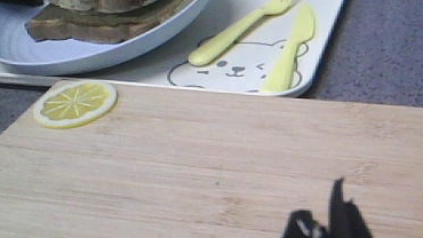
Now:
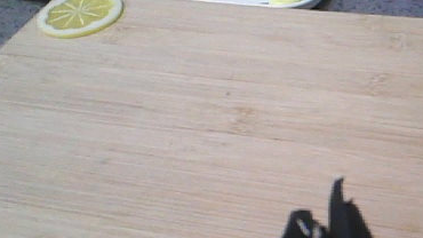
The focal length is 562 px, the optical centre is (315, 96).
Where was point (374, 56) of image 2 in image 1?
[359, 144]
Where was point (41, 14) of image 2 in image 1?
[37, 104]
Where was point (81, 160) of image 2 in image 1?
out of view
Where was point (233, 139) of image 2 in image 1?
[222, 230]
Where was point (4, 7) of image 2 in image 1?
[1, 97]
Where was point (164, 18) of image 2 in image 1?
[156, 108]
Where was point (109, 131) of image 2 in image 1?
[99, 223]
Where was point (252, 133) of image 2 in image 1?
[240, 224]
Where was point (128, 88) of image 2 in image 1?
[119, 179]
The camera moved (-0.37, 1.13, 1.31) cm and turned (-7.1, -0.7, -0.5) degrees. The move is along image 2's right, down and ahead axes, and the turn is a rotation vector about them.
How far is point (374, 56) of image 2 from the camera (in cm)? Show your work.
In image 1: (359, 144)
Lens distortion: small
Without the rotation = (359, 144) rotated by (7.1, 0.7, 0.5) degrees = (366, 75)
Shift in y = 75 - 56 = 19 px
Pixels from centre = 75 - 96 = -21 px
Depth = (focal length * move down - pixels from centre * move ahead) / shift = (562 * 1.13 - (-21) * 1.31) / 19 = (635.06 - (-27.51)) / 19 = 662.57 / 19 = 34.9 cm
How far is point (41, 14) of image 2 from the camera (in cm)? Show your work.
In image 1: (37, 104)
Lens distortion: small
Without the rotation = (37, 104) rotated by (7.1, 0.7, 0.5) degrees = (44, 32)
Shift in y = 32 - 14 = 18 px
Pixels from centre = 32 - 96 = -64 px
Depth = (focal length * move down - pixels from centre * move ahead) / shift = (562 * 1.13 - (-64) * 1.31) / 18 = (635.06 - (-83.84)) / 18 = 718.9 / 18 = 39.9 cm
